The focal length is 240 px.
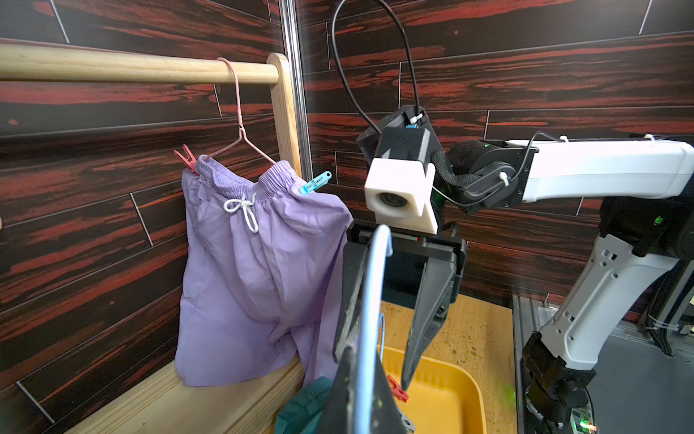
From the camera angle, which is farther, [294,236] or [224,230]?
[224,230]

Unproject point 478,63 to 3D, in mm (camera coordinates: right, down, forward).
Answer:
(277, -333, 552)

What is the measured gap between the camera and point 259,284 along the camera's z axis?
44.8 cm

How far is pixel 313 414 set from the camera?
0.06m

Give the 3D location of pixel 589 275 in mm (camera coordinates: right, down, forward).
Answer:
(348, 76, 362)

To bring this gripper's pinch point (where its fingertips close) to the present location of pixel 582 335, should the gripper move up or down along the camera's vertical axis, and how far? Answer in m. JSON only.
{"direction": "down", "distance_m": 0.113}

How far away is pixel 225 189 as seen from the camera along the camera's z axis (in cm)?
41.4

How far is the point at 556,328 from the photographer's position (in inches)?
15.79

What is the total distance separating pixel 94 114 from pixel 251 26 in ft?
1.34

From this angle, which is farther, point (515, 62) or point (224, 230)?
point (515, 62)

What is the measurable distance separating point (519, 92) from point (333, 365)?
663mm

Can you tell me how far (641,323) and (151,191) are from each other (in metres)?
1.17

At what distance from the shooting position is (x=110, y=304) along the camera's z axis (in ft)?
1.52

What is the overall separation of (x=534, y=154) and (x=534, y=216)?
0.46 metres

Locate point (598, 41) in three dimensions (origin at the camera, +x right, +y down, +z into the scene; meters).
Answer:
(0.456, -0.316, 0.458)

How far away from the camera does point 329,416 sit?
0.06 m

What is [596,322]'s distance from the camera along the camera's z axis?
357 millimetres

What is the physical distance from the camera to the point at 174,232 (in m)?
0.54

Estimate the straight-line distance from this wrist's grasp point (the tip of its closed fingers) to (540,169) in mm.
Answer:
257

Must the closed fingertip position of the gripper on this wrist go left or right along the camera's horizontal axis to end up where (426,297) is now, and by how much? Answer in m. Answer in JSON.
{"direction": "right", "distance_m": 0.055}

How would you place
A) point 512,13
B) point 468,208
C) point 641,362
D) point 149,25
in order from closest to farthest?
point 468,208
point 149,25
point 512,13
point 641,362

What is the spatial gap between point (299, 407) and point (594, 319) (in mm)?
477

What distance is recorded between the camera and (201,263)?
1.750ft

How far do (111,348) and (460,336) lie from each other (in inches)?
29.57

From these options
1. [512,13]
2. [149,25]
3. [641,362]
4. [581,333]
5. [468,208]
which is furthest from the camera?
[641,362]

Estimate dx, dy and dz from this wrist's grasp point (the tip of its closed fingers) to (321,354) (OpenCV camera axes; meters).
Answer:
(-0.059, 0.167, 0.324)

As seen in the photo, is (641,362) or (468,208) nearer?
(468,208)
